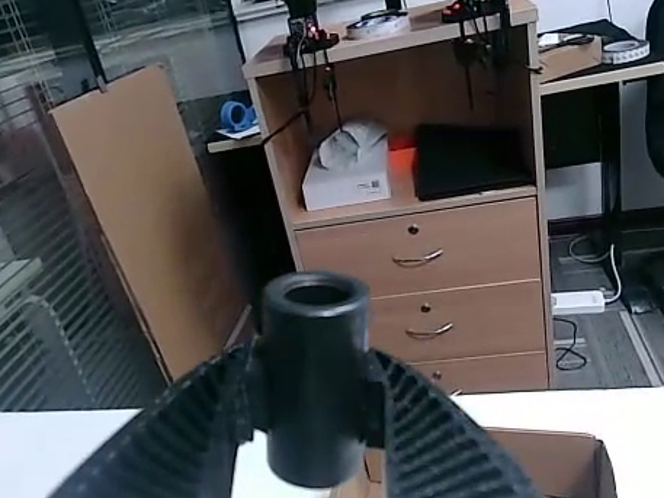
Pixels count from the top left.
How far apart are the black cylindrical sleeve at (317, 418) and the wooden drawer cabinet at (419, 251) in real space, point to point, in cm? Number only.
147
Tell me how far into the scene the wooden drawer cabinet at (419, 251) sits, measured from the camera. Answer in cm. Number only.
159
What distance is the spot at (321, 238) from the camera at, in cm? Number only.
159
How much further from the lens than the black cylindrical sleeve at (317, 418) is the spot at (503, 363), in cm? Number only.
161
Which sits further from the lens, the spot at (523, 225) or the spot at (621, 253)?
spot at (621, 253)
